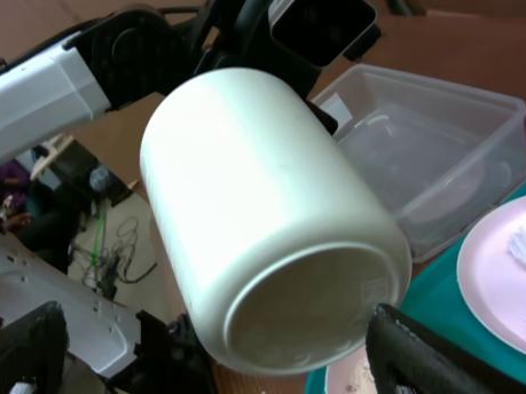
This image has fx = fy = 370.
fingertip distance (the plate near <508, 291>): 0.400 m.
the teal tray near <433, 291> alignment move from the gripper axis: 0.242 m to the right and 0.207 m down.
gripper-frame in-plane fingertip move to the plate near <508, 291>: 0.287 m to the right and 0.174 m down.
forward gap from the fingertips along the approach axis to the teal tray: 0.257 m.
